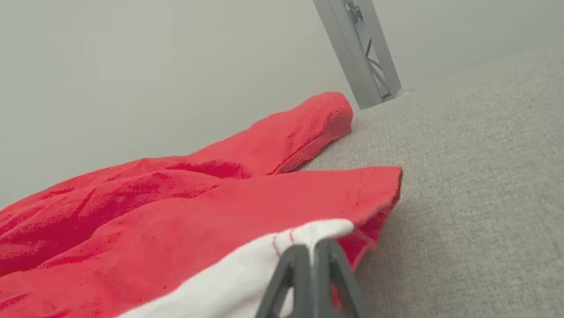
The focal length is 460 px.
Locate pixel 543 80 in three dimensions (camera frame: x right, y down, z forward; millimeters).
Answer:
(159, -48, 282)

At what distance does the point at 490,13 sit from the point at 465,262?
51.7 centimetres

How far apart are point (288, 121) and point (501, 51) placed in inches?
16.23

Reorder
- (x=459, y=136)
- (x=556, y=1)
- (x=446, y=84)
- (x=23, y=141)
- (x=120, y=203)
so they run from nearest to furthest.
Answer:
(x=459, y=136)
(x=120, y=203)
(x=446, y=84)
(x=556, y=1)
(x=23, y=141)

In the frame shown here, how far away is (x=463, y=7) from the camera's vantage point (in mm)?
607

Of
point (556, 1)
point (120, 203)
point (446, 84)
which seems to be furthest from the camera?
point (556, 1)

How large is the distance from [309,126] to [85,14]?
0.477 meters

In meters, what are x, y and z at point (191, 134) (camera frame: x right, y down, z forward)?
(-0.143, -0.037, 0.749)

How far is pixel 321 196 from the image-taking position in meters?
0.193

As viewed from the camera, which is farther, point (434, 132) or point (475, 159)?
point (434, 132)

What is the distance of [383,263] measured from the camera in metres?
0.198

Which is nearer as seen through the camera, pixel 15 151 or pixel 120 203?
pixel 120 203

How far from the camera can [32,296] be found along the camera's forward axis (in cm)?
24.8

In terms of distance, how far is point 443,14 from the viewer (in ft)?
2.017

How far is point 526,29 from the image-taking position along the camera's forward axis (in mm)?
604

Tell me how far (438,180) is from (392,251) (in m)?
0.054

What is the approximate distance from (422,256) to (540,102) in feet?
0.425

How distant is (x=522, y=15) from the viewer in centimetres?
59.7

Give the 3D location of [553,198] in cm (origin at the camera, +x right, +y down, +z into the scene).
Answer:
(11.3, 1.6, 18.7)

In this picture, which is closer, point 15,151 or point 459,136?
point 459,136

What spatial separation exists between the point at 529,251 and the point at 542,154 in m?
0.066

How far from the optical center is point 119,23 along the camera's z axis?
67.7 centimetres

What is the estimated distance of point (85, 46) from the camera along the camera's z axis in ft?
2.297
